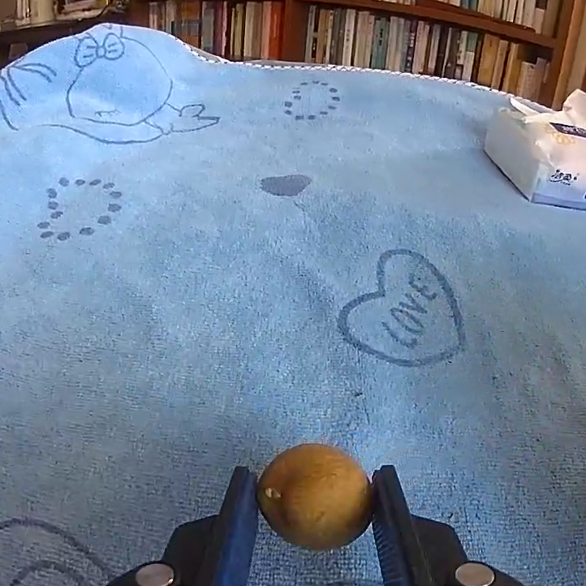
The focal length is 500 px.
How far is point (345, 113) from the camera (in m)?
0.397
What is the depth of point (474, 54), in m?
1.110
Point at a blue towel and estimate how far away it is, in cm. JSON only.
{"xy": [145, 266], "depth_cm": 22.6}
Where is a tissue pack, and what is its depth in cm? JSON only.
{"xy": [569, 157], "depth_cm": 30.9}
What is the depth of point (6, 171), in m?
0.231
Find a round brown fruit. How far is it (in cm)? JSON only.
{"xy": [312, 493], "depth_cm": 10.9}
